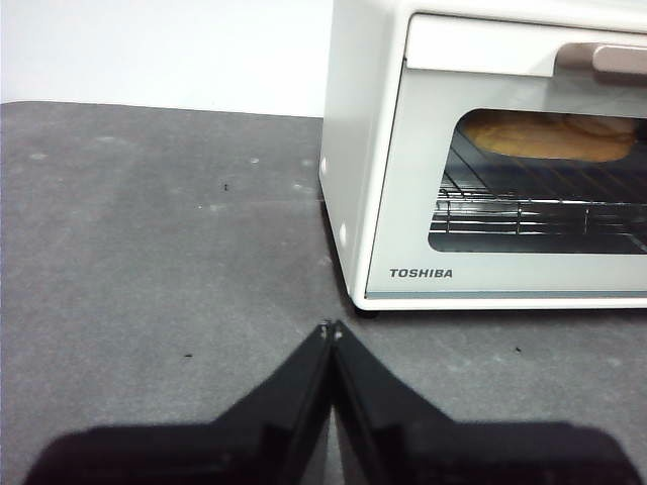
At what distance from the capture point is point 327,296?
34.4 centimetres

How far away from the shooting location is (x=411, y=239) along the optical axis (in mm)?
273

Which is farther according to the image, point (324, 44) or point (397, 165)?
point (324, 44)

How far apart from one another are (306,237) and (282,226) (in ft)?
0.093

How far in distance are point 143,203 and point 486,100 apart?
0.335 metres

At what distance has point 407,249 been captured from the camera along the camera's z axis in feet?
0.908

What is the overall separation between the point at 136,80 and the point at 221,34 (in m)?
0.145

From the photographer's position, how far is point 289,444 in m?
0.070

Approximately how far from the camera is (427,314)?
13.29 inches

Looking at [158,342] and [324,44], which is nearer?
[158,342]

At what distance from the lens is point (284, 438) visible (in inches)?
2.66

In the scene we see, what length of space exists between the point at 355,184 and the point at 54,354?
0.208 m

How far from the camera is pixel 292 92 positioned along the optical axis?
2.348ft

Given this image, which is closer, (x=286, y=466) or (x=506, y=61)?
(x=286, y=466)

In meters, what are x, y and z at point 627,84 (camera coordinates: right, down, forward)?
(0.142, -0.076, 0.221)

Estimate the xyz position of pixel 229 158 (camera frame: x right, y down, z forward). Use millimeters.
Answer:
(-123, -104, 560)

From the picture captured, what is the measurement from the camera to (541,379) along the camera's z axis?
0.292 m
